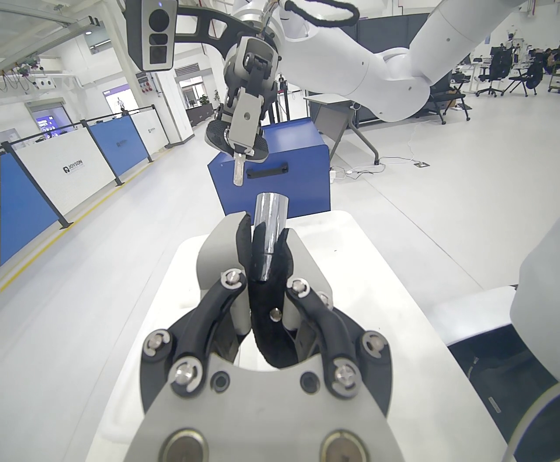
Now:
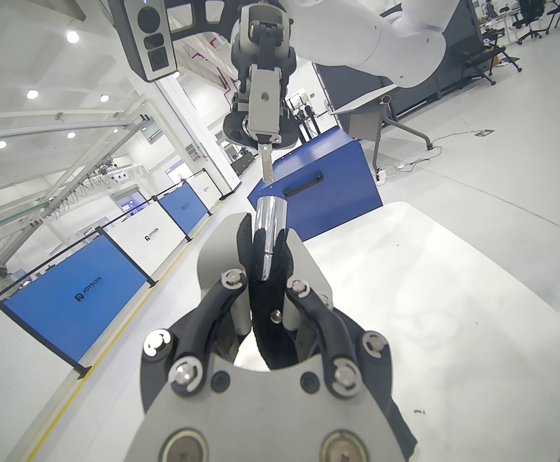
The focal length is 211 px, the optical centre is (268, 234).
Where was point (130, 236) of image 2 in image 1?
[44, 163]
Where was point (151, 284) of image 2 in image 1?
[63, 225]
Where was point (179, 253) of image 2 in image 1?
[104, 196]
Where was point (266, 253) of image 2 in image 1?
moved
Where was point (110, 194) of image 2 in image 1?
[26, 102]
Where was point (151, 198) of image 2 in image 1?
[79, 122]
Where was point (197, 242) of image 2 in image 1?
[129, 189]
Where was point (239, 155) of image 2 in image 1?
[198, 104]
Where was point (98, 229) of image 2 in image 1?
[5, 144]
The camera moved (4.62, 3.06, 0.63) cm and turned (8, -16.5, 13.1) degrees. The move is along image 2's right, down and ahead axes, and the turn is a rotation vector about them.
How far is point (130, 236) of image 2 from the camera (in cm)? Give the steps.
In image 1: (44, 163)
Lens distortion: too large to triangulate
Estimated depth ≈ 335.1 cm
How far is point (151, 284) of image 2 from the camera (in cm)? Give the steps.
In image 1: (63, 225)
Lens distortion: too large to triangulate
Estimated depth ≈ 333.2 cm
